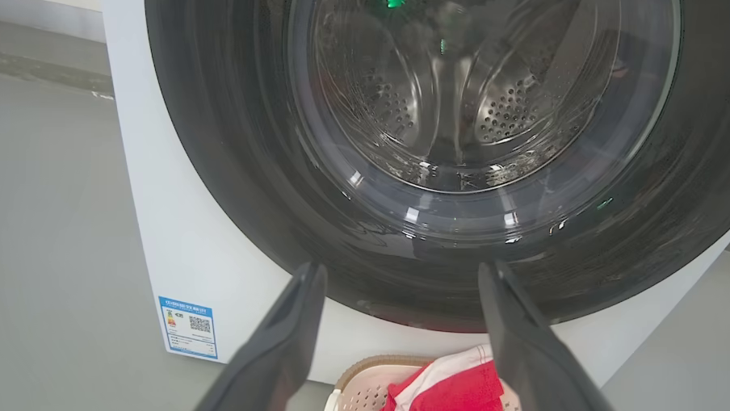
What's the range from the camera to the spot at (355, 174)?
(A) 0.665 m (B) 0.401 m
B
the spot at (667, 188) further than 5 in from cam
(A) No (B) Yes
B
